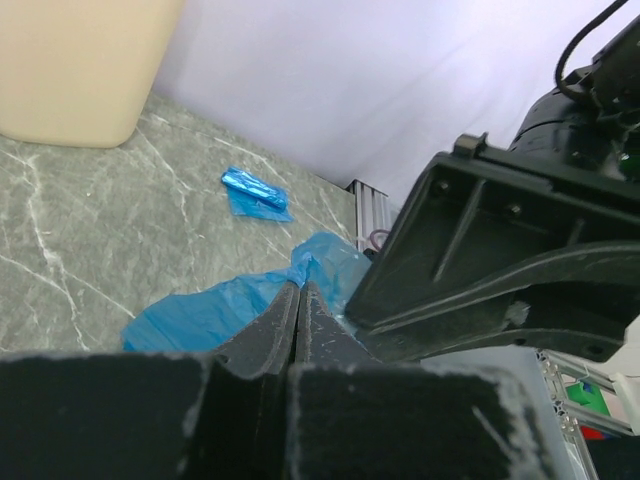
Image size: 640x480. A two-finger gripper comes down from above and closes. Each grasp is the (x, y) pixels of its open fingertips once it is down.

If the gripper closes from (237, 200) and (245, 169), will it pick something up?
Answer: Yes

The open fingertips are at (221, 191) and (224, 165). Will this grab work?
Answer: No

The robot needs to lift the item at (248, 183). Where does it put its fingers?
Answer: [[247, 205], [272, 183]]

